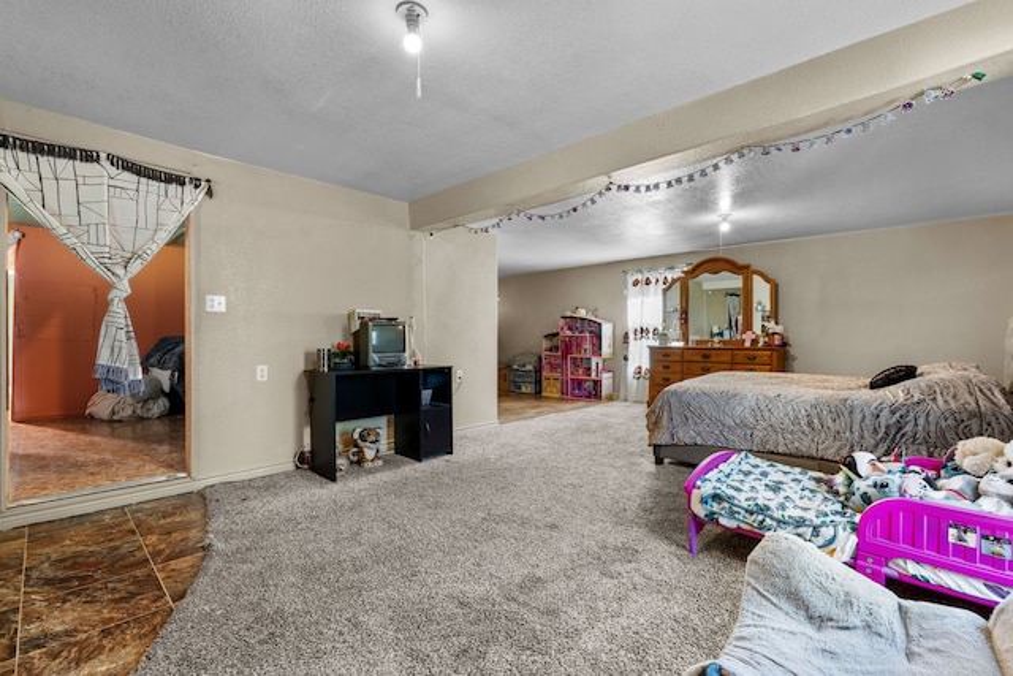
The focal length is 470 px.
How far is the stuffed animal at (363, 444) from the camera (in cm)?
358.6
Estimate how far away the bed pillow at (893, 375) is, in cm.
302.5
